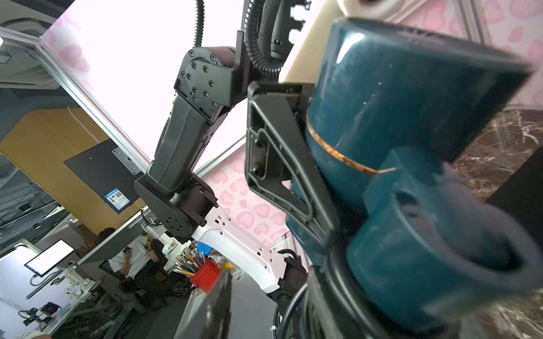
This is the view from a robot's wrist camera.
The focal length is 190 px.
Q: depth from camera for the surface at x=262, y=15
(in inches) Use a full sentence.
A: The camera sees the surface at x=262, y=15 at a depth of 5.5 inches.
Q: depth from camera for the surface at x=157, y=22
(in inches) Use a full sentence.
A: The camera sees the surface at x=157, y=22 at a depth of 21.2 inches.
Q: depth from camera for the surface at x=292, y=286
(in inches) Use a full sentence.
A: The camera sees the surface at x=292, y=286 at a depth of 15.7 inches.
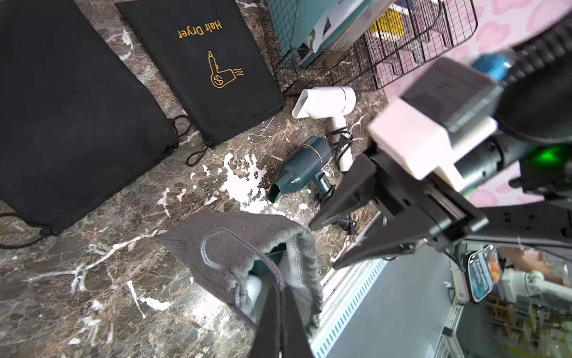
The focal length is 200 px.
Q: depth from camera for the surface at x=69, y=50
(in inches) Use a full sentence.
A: The camera sees the surface at x=69, y=50 at a depth of 10.4 inches.
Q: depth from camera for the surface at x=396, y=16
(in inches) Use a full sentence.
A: The camera sees the surface at x=396, y=16 at a depth of 20.7 inches.
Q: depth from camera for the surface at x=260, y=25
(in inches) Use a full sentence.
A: The camera sees the surface at x=260, y=25 at a depth of 18.2 inches.
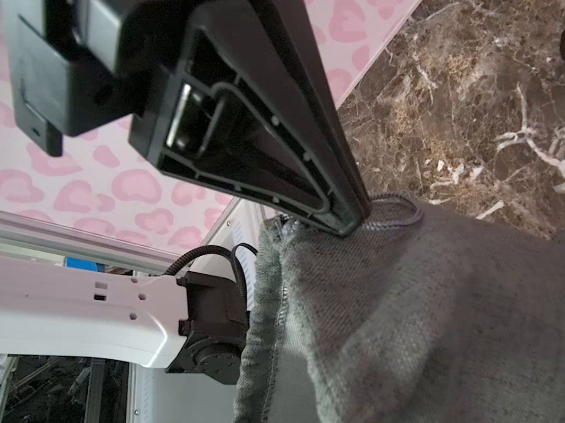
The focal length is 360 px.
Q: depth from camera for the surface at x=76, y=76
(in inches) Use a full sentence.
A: The camera sees the surface at x=76, y=76 at a depth of 4.4 inches.
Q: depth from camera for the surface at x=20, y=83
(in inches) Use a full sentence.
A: The camera sees the surface at x=20, y=83 at a depth of 4.8 inches.
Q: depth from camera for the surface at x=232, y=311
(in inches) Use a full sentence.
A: The camera sees the surface at x=232, y=311 at a depth of 14.4 inches.
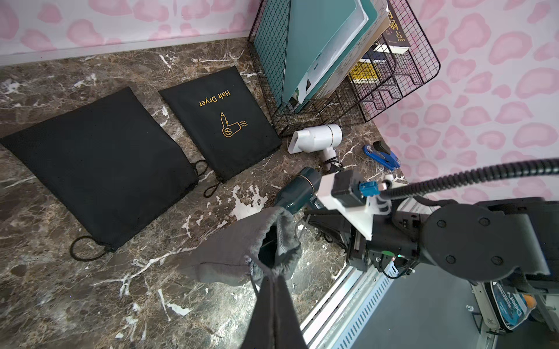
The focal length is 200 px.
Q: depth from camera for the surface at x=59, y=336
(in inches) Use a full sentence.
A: The camera sees the surface at x=59, y=336 at a depth of 11.5 inches.
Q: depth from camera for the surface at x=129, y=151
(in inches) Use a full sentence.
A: The camera sees the surface at x=129, y=151 at a depth of 15.1 inches.
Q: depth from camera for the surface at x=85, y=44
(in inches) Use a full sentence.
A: The camera sees the surface at x=85, y=44 at a depth of 16.8 inches.
